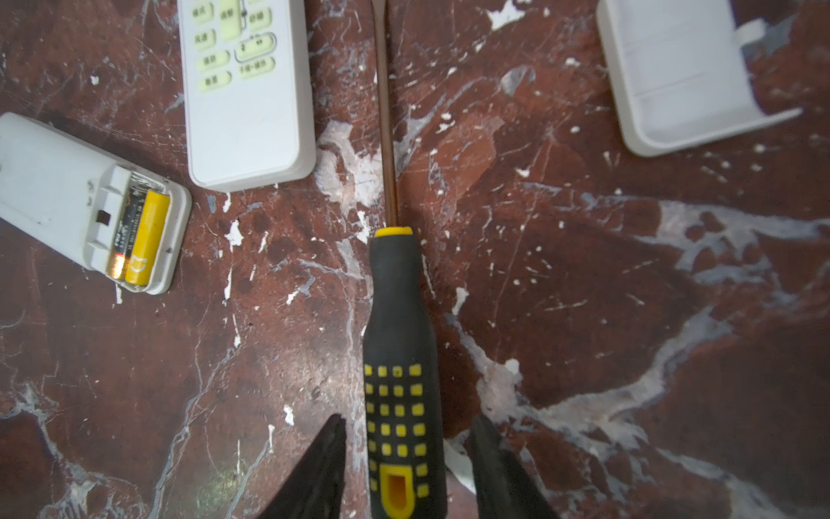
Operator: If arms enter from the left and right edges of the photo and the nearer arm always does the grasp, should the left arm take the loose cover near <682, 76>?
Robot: No
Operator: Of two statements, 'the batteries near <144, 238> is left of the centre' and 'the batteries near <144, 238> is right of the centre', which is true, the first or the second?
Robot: The first
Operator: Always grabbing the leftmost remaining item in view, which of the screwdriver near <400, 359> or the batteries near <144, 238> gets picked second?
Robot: The screwdriver
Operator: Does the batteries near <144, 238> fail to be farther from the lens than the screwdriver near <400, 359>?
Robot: No
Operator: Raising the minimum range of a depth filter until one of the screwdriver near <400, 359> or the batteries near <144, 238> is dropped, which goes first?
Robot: The screwdriver
